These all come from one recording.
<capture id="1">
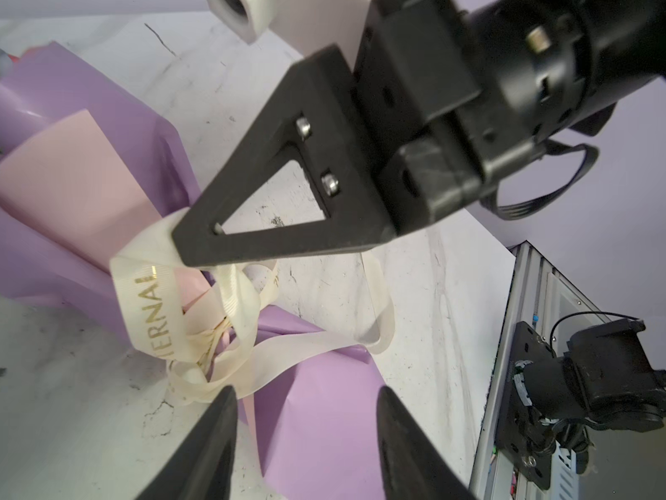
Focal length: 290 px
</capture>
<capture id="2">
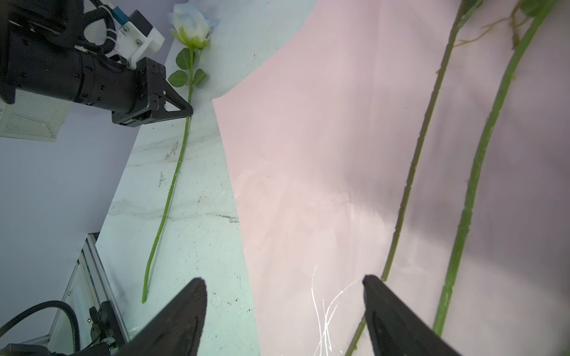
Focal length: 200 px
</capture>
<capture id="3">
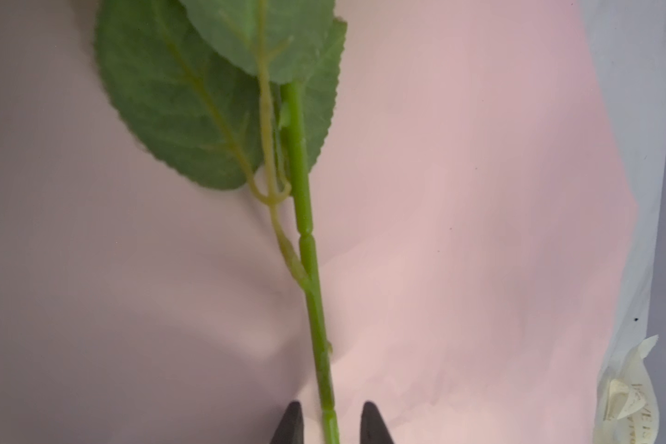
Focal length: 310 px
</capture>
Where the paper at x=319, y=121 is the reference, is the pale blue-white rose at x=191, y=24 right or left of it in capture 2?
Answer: left
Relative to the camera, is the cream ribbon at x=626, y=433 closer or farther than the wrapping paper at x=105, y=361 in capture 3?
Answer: farther
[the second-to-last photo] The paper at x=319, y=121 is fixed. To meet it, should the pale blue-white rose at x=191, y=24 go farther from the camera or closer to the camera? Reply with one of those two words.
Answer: closer
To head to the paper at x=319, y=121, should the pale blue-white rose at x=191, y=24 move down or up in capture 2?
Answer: down
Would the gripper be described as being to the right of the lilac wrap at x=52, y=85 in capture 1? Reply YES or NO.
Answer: YES.
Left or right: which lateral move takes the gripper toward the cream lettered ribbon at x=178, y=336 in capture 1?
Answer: left
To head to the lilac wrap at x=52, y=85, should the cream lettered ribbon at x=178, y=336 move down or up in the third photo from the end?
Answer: up
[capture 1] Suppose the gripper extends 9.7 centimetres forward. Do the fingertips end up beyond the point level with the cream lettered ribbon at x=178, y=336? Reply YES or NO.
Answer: YES.
